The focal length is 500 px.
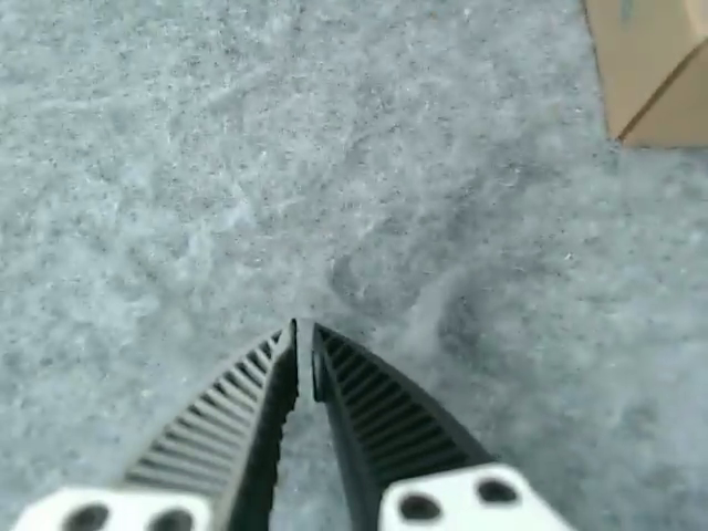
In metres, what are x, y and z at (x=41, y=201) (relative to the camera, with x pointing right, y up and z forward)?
(-0.108, 0.024, 0.174)

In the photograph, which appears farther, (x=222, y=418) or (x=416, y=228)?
(x=416, y=228)

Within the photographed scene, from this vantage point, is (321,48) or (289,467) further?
(321,48)

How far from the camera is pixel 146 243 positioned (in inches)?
6.56

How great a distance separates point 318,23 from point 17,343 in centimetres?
15.6

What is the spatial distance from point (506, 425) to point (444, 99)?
11.4 centimetres

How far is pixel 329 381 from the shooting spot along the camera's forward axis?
0.364ft

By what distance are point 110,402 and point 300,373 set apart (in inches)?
2.26

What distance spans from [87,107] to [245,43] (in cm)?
6.4

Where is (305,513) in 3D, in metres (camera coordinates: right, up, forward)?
(-0.013, -0.067, 0.137)

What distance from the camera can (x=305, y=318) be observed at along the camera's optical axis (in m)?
0.155

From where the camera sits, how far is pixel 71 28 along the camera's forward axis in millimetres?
200

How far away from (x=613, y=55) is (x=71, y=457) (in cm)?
21.4

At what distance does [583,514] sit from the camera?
133 millimetres

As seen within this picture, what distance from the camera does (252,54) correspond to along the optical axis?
19.2 centimetres

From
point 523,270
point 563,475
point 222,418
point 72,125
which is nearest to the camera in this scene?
point 222,418

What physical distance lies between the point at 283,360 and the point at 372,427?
3.0 centimetres

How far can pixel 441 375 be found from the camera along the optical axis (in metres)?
0.147

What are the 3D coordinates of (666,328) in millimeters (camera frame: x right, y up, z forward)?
(94, -17, 150)

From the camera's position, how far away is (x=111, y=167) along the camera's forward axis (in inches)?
6.98

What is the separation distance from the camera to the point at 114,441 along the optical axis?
0.145m

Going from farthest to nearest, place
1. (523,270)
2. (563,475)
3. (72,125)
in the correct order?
1. (72,125)
2. (523,270)
3. (563,475)

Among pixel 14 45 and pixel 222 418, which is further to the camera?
pixel 14 45
